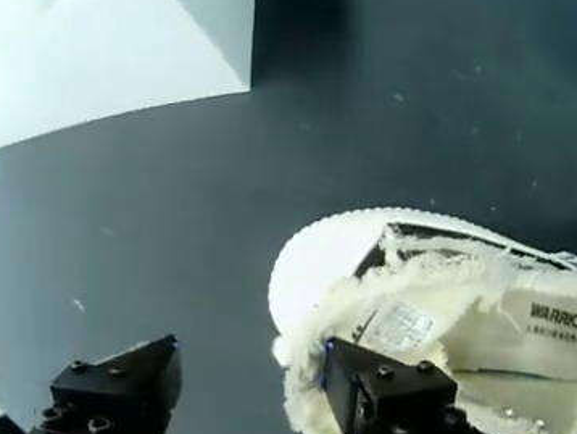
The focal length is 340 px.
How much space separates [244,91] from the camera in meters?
0.248

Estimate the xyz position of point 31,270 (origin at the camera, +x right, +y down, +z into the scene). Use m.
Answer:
(-0.274, 0.058, 0.287)

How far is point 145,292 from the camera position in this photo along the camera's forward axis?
9.80 inches

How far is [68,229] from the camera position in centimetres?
27.8

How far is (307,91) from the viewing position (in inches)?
9.41

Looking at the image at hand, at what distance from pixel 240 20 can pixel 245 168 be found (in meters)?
0.117

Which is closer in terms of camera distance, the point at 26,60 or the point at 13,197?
the point at 26,60

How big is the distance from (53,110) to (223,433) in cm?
30.5

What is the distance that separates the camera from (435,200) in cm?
20.9

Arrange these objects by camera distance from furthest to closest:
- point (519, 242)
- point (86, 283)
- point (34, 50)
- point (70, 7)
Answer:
point (86, 283) → point (519, 242) → point (34, 50) → point (70, 7)

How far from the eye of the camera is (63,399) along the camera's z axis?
0.064 metres

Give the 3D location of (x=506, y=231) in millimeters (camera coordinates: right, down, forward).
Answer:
(147, 9, 194)

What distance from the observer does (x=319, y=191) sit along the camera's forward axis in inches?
8.97

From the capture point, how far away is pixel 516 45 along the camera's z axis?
20.4cm

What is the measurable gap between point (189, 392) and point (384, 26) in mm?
322

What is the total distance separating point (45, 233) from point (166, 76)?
8.41 inches

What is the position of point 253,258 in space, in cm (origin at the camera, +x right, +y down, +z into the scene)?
(-2.4, 2.9, 23.2)

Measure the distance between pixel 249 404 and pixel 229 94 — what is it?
234mm

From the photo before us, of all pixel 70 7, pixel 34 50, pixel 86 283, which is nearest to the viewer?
pixel 70 7

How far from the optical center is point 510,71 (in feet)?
0.668

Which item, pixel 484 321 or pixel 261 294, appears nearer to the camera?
pixel 484 321

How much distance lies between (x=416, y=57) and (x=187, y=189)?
0.202 meters

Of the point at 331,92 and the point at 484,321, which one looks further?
the point at 331,92
